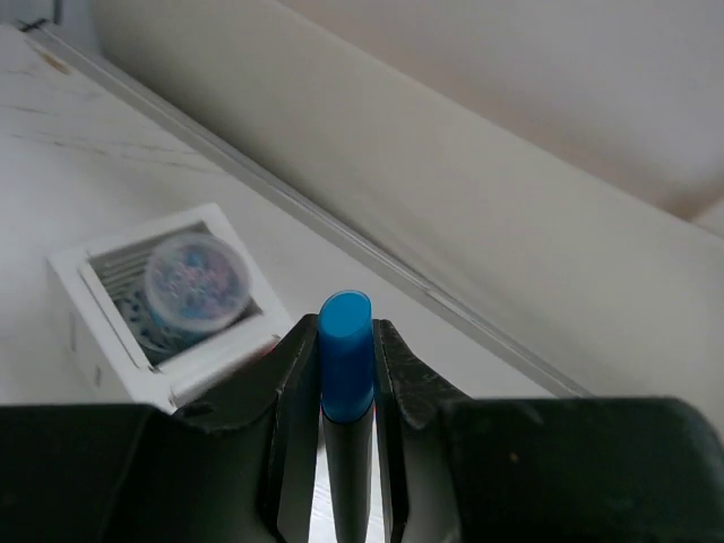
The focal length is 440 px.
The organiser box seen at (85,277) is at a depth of 24 cm.
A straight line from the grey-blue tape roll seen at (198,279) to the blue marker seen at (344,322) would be 17 cm long.
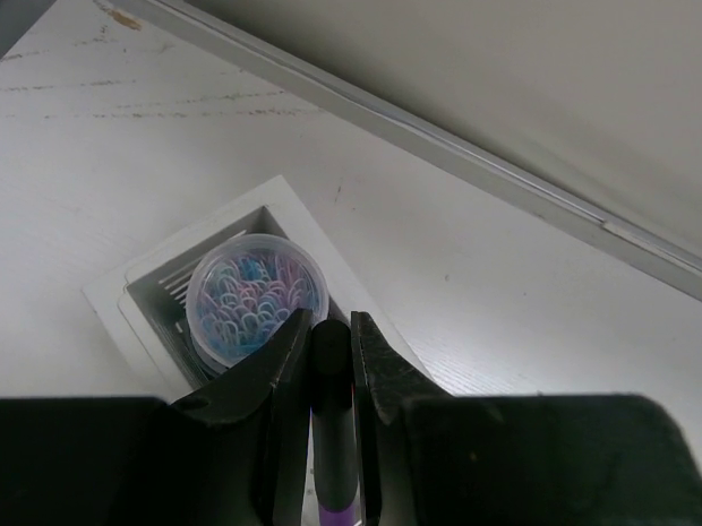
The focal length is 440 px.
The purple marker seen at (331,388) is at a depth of 12 cm.
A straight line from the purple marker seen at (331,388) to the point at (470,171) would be 32 cm long.
